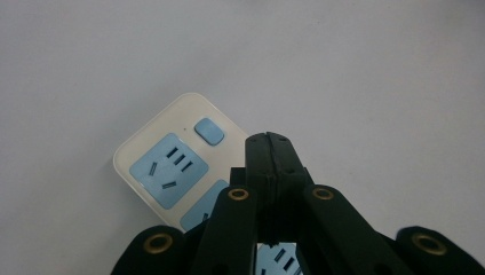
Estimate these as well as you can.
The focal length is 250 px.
(1) What's the minimum gripper opening that fits around the blue switch button @ column 207, row 130, in cm? A rough figure will do.
Solution: ~1 centimeter.
(2) distance from camera to the blue switch button @ column 207, row 130, in cm? A rough figure will do.
Solution: ~15 centimeters.
